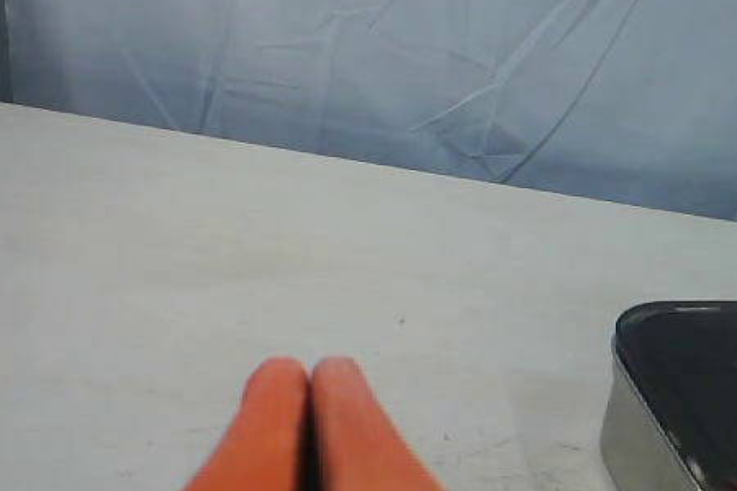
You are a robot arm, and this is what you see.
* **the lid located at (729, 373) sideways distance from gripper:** Right by 19.4 centimeters.
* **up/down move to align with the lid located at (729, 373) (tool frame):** Down by 12.9 centimeters.
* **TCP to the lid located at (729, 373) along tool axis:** 21.9 centimeters.
